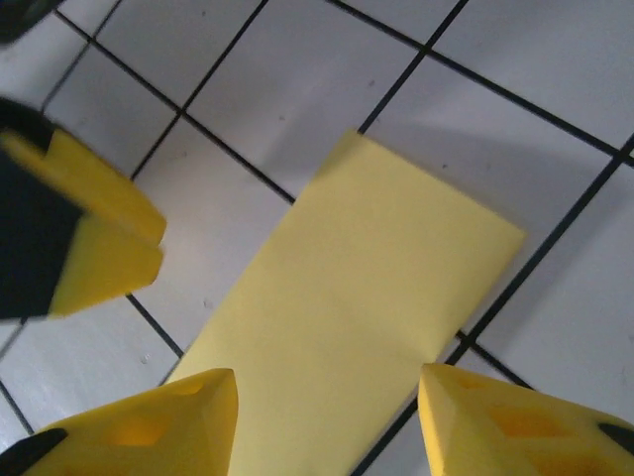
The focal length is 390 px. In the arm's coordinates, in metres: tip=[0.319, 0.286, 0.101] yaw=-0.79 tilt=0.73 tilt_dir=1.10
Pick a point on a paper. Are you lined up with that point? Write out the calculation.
Paper: pixel (347, 317)
Going straight down, the gripper lands at: (378, 359)
Gap right in the image ~ -0.013 m
Gap up in the image ~ 0.020 m
Image right, in the arm's axes = (cos(yaw), sin(yaw)) = (cos(-0.79), sin(-0.79)) = (0.704, -0.710)
Image up, in the arm's axes = (-sin(yaw), cos(yaw)) = (0.710, 0.704)
Move = gap right * image right + gap up * image up = -0.013 * (0.704, -0.710) + 0.020 * (0.710, 0.704) = (0.005, 0.023) m
New position = tip + move = (0.319, 0.286) + (0.005, 0.023) = (0.324, 0.309) m
Distance to move = sqrt(0.005**2 + 0.023**2) = 0.024 m
Lined up (within 0.02 m)? 0.024 >= 0.02, so no
